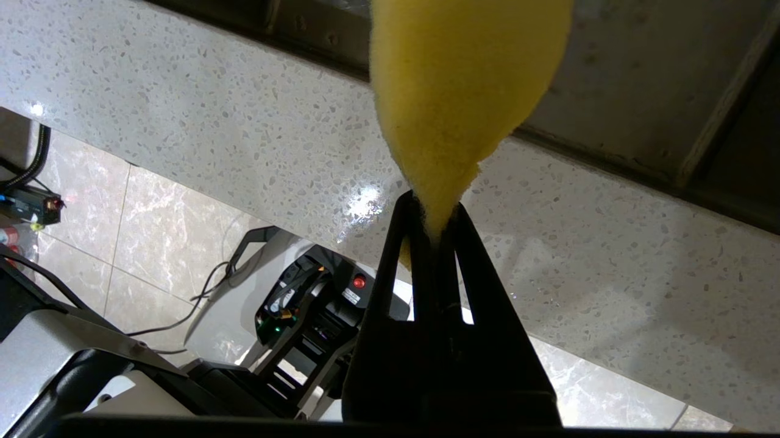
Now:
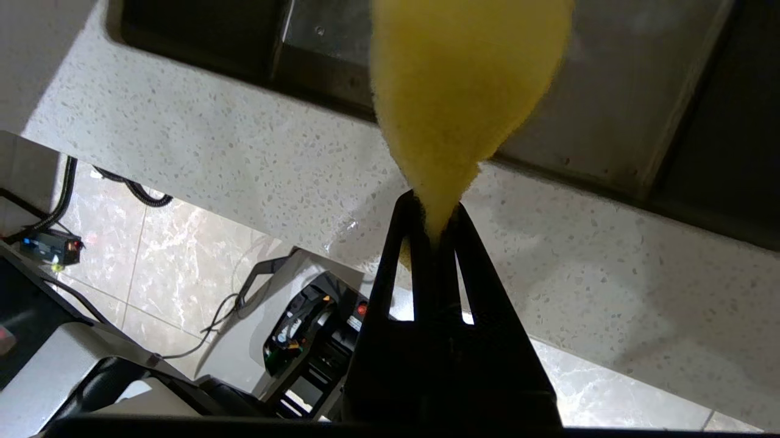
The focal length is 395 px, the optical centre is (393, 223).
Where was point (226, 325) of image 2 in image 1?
[217, 293]
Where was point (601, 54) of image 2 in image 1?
[654, 20]
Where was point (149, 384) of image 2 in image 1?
[133, 379]
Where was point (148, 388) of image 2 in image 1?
[132, 384]
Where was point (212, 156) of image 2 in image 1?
[203, 127]
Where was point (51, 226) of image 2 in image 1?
[28, 183]
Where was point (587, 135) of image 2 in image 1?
[628, 114]
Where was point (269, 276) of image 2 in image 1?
[262, 245]
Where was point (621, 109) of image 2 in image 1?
[669, 86]
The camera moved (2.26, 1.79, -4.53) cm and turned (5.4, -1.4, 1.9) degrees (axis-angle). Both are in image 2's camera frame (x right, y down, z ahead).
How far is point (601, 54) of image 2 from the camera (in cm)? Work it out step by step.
Match in image 1: (654, 20)
Lens distortion: small
Without the rotation = (654, 20) rotated by (-5.4, 1.4, -1.9) degrees = (650, 54)
Disparity in x = 650 − 601 = 49 px
Pixels from centre = 650 − 393 = 257 px
Depth = (focal length × move right − pixels from centre × move ahead) / disparity = (395 × 2.26 − 257 × (-4.53)) / 49 = (892.7 − (-1164.21)) / 49 = 2056.91 / 49 = 42.0 cm
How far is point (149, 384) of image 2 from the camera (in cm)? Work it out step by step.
Match in image 1: (133, 379)
Lens distortion: small
Without the rotation = (133, 379) rotated by (-5.4, 1.4, -1.9) degrees = (142, 430)
Disparity in y = 430 − 384 = 46 px
Pixels from centre = 430 − 223 = 207 px
Depth = (focal length × move down − pixels from centre × move ahead) / disparity = (395 × 1.79 − 207 × (-4.53)) / 46 = (707.05 − (-937.71)) / 46 = 1644.76 / 46 = 35.8 cm
